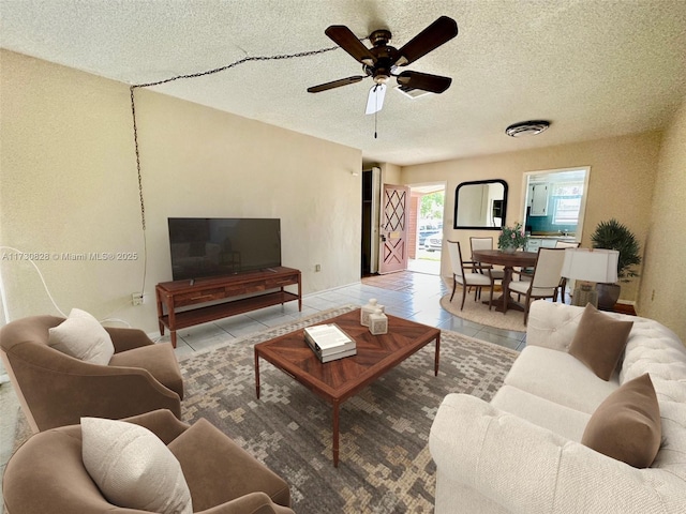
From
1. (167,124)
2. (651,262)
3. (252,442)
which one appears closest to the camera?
(252,442)

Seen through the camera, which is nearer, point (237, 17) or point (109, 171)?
point (237, 17)

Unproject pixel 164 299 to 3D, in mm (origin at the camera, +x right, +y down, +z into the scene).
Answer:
(-1891, 449, 2998)

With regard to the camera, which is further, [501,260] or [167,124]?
[501,260]

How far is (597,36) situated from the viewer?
6.59ft

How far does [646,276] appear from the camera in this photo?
157 inches

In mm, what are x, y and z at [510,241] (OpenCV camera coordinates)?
(2483, -230, 4188)

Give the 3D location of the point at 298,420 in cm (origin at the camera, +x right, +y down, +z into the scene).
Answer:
(-30, 109, 188)

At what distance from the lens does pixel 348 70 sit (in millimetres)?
2562

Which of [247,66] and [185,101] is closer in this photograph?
[247,66]

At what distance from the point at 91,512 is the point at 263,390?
175cm

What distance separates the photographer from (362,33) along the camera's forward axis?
2.09 metres

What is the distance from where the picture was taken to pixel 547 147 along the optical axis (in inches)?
200

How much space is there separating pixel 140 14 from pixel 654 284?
5.82 m

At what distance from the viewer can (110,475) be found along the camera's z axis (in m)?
0.70

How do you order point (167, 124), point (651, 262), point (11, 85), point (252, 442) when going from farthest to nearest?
1. point (651, 262)
2. point (167, 124)
3. point (11, 85)
4. point (252, 442)

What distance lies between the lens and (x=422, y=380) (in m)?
2.34

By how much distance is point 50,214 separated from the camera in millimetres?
2533

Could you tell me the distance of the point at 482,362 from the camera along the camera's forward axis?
2635 mm

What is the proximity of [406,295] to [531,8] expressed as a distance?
397cm

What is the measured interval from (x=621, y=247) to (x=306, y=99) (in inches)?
188

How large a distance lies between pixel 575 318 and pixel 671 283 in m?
1.99

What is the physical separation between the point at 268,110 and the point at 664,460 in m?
4.07
